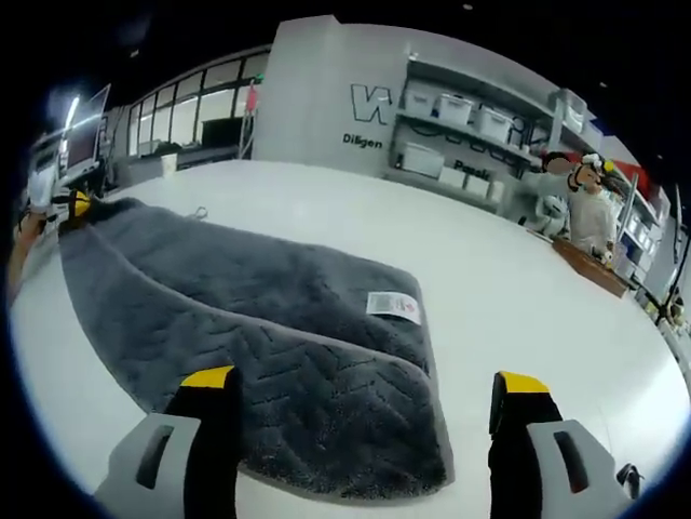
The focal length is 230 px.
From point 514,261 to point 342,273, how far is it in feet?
1.253

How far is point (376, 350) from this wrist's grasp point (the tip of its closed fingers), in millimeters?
25

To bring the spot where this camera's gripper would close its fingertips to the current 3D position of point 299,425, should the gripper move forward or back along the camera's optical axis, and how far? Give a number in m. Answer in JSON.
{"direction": "back", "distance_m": 0.034}

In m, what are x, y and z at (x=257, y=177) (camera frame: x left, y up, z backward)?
(0.301, 0.280, -0.612)

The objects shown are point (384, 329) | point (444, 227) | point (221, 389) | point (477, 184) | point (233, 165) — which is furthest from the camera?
point (477, 184)

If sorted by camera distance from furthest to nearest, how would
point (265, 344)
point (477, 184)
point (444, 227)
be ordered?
1. point (477, 184)
2. point (444, 227)
3. point (265, 344)

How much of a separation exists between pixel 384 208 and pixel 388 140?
2.165 m

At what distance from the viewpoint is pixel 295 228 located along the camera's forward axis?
1.062 ft

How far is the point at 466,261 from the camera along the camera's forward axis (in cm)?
33.9

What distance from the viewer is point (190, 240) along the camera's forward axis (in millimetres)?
236

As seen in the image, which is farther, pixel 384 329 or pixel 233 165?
pixel 233 165

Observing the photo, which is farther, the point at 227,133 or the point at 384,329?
the point at 227,133

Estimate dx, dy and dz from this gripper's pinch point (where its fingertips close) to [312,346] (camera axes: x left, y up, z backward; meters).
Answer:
(0.040, 0.005, -0.014)

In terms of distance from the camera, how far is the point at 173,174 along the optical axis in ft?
1.986

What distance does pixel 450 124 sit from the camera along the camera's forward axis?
4.939 ft

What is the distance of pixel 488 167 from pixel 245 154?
112.78 inches

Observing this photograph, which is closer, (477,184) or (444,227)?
(444,227)

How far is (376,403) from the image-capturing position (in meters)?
0.111

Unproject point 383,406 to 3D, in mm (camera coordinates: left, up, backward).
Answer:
(-15, -76, -111)

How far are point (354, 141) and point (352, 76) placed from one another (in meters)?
0.837

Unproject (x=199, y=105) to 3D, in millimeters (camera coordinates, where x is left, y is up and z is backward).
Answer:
(2906, 3035, -2629)

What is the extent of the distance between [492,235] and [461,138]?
84.87 inches

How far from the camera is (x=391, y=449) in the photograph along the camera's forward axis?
0.291 ft

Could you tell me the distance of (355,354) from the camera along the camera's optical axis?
5.64 inches

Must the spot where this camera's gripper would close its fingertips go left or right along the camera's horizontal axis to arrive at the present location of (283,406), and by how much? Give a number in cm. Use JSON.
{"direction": "left", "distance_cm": 5.0}

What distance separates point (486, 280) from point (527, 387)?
10.02 inches

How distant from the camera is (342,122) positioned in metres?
2.219
